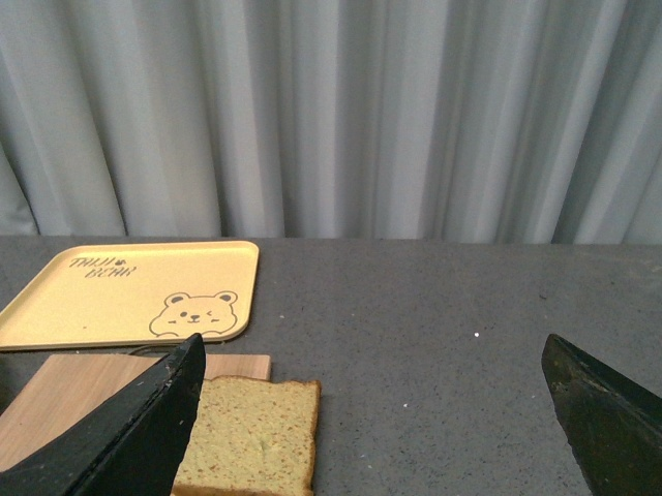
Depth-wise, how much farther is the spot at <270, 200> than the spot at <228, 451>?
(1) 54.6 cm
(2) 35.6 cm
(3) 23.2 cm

(2)

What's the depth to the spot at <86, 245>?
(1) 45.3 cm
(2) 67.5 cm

(2)

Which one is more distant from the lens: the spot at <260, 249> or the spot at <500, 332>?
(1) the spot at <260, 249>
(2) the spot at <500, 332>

(1)

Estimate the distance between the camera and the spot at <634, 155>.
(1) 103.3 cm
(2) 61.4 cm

(2)

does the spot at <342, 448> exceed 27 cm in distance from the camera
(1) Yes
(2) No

(1)

